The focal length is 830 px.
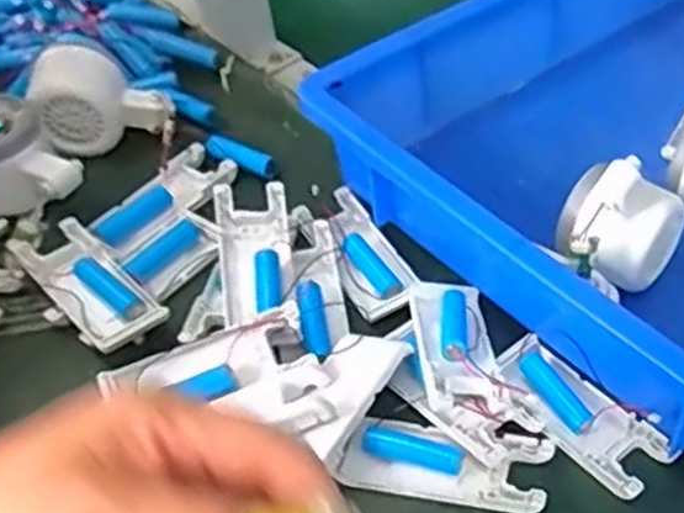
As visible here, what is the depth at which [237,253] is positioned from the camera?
498mm

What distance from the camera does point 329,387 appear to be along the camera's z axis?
419 millimetres

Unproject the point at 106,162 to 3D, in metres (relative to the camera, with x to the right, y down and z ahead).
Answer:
(-0.149, -0.057, 0.603)

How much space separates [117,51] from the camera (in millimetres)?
663

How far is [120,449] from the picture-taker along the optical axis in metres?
0.234

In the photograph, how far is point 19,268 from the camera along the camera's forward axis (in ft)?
1.714

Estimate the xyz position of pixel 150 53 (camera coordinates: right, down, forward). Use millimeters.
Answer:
(-130, -140, 663)

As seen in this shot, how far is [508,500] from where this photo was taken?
0.377 m

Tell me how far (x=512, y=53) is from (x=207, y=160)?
21.8 cm

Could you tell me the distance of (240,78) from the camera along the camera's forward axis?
2.131 ft

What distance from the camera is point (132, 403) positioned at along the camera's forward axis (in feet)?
0.795

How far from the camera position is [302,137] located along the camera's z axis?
0.605 m

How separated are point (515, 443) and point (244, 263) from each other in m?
0.188

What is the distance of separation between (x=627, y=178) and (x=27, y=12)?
0.489m

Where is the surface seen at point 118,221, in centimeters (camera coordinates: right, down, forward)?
(-13.0, -1.7, 54.9)

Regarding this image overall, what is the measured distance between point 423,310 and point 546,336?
0.070 metres

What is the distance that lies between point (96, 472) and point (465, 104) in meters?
0.414
